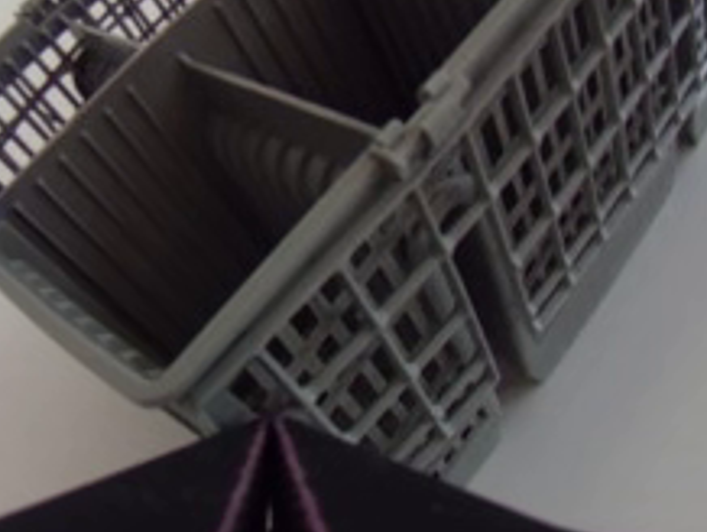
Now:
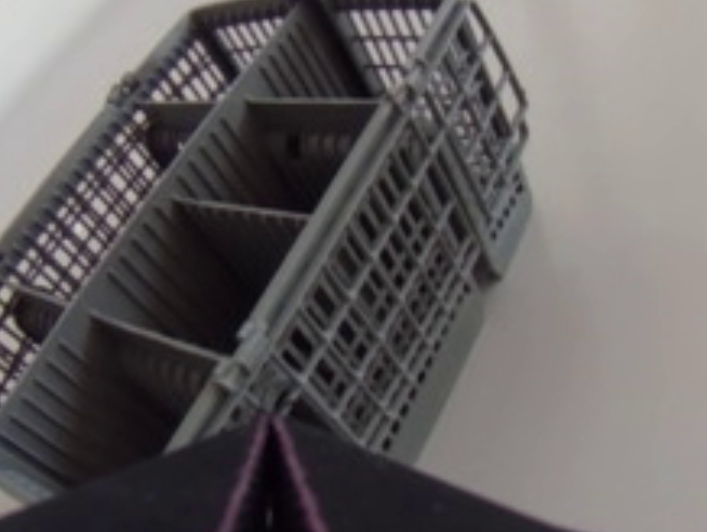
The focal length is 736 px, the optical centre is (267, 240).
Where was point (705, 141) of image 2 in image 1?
out of view
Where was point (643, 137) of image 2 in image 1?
out of view
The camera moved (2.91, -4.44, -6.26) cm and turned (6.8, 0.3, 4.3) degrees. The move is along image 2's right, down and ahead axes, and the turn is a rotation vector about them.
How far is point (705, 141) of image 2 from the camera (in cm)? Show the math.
Same point in image 1: out of view, so can't triangulate
Depth by eye ≈ 29.1 cm
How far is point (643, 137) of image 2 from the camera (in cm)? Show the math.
Same point in image 1: out of view, so can't triangulate
Depth by eye ≈ 31.0 cm
